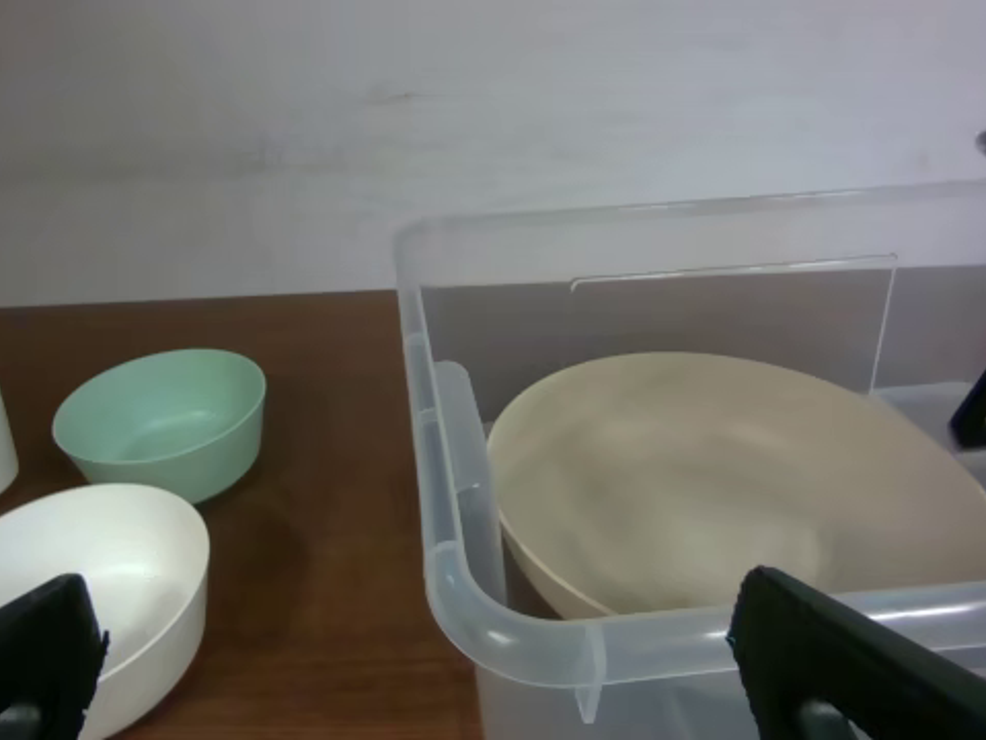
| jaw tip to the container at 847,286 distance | 15.4 in |
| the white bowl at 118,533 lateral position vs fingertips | left 5.7 in |
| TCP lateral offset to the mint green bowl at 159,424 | left 6.8 in |
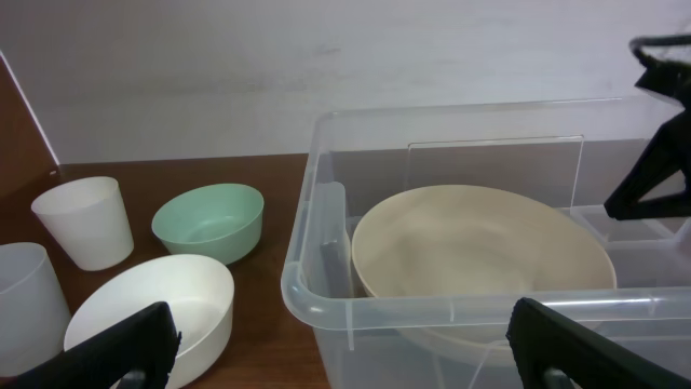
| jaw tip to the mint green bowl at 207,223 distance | 14.8 in |
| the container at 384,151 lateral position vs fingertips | right 1.6 in |
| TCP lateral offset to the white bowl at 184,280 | left 5.8 in |
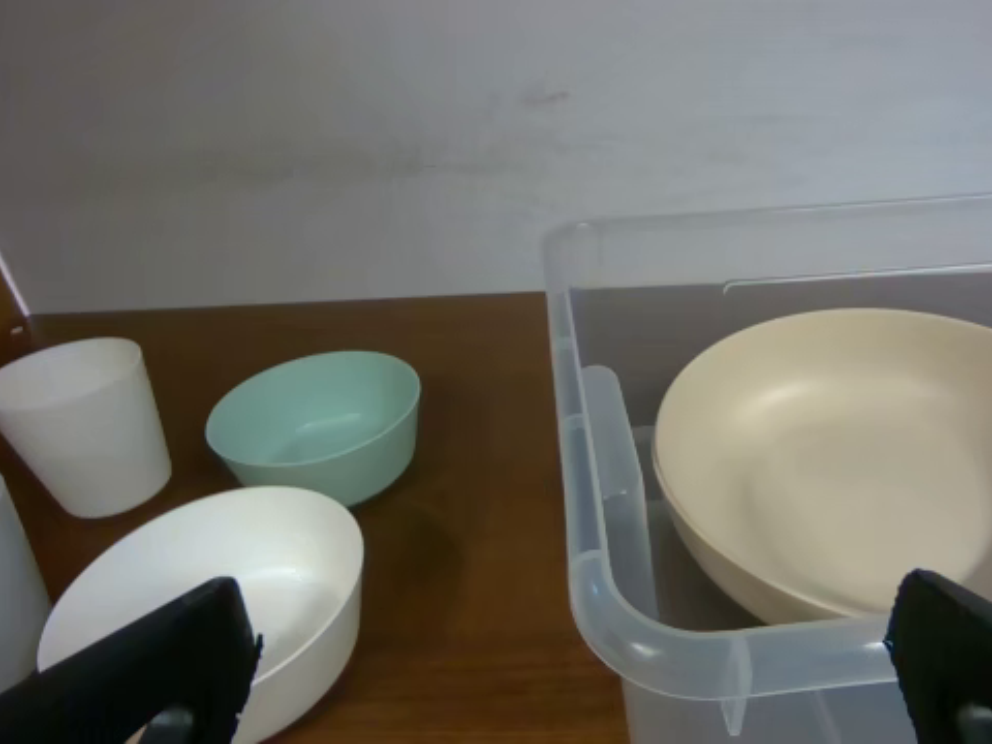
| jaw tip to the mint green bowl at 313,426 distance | 14.8 in |
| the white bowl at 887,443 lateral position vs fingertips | right 6.4 in |
